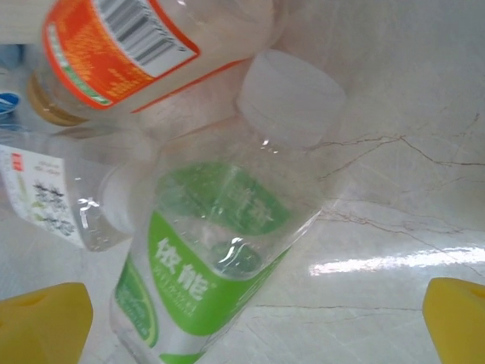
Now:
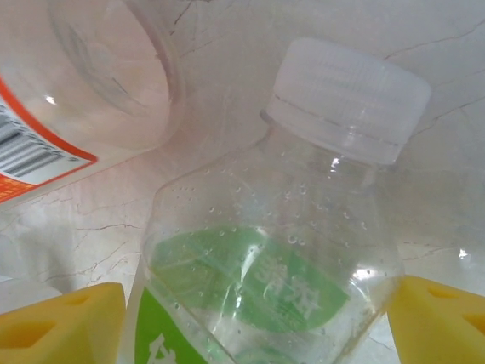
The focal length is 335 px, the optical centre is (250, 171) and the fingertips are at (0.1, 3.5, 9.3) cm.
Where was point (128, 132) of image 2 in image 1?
[232, 33]
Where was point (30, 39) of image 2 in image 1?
out of view
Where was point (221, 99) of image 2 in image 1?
[329, 15]
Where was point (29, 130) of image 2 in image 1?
[154, 16]
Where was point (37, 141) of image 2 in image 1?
[158, 27]
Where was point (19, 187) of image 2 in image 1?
[142, 78]
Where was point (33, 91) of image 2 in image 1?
out of view
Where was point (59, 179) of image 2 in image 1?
[171, 73]
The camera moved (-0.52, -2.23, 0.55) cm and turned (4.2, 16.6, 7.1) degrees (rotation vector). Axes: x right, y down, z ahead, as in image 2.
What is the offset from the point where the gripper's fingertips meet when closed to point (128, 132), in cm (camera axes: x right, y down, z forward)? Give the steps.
In image 1: (232, 33)
Lens distortion: small
With the camera's turn undone = (232, 33) rotated by (-4.2, -16.6, -7.1) degrees = (116, 62)
Disparity in y = 62 − 132 = -70 px
Pixels from centre = 62 − 171 = -109 px
Depth = (focal length × move down − pixels from centre × move ahead) / disparity = (335 × (-2.23) − (-109) × 0.55) / (-70) = (-747.05 − (-59.95)) / (-70) = -687.1 / (-70) = 9.8 cm
Right of the camera = (x − centre x) × depth / focal length = (128 − 250) × 9.8 / 335 = -3.6 cm
Down from the camera = (y − centre y) × depth / focal length = (132 − 171) × 9.8 / 335 = -1.1 cm
Offset = (right, down, depth) − fingertips = (-3.6, -1.1, 9.8) − (0.1, 3.5, 9.3) = (-3.7, -4.6, 0.5) cm
Would the fingertips close on that exact spot? no
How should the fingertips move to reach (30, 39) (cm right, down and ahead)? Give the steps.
In image 1: out of view, so can't triangulate
Estimated depth ≈ 7.9 cm
Right of the camera = (x − centre x) × depth / focal length = (30 − 250) × 7.9 / 335 = -5.2 cm
Down from the camera = (y − centre y) × depth / focal length = (39 − 171) × 7.9 / 335 = -3.1 cm
Offset = (right, down, depth) − fingertips = (-5.2, -3.1, 7.9) − (0.1, 3.5, 9.3) = (-5.3, -6.6, -1.4) cm
Would the fingertips close on that exact spot? no
